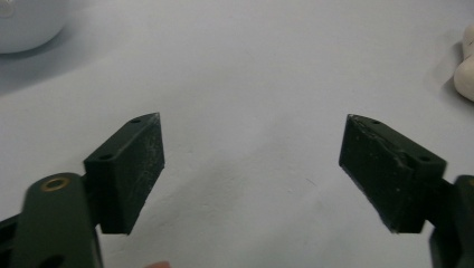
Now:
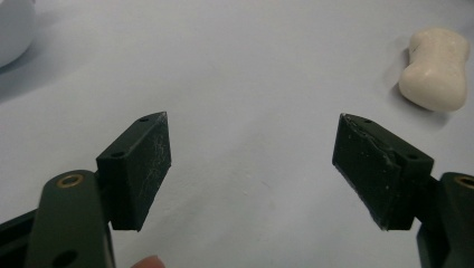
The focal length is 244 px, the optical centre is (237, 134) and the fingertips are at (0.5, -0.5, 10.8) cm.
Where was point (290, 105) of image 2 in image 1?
[331, 100]
